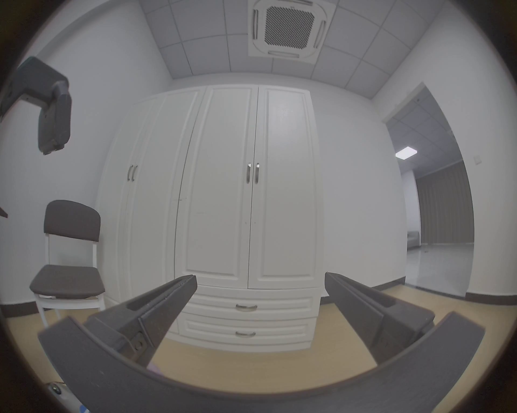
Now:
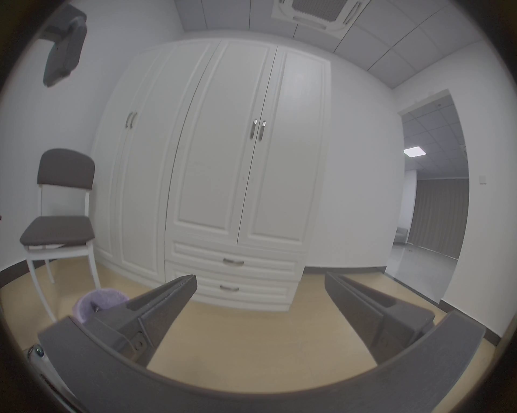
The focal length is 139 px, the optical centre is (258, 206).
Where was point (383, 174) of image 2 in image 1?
[381, 187]
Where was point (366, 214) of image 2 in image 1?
[374, 231]
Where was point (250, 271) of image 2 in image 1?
[265, 313]
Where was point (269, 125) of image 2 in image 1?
[263, 167]
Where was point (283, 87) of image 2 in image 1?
[271, 127]
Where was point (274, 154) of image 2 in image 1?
[272, 194]
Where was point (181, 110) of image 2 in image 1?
[178, 162]
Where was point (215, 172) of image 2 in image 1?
[218, 220]
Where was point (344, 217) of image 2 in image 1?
[353, 239]
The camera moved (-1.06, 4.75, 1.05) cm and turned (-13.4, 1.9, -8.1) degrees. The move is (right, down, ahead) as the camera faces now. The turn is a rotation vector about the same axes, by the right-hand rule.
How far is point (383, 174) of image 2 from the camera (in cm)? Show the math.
Same point in image 1: (381, 187)
Lens distortion: too large to triangulate
Depth ~ 131.9 cm
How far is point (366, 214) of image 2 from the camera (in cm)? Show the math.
Same point in image 1: (374, 231)
Lens distortion: too large to triangulate
Depth ~ 134.7 cm
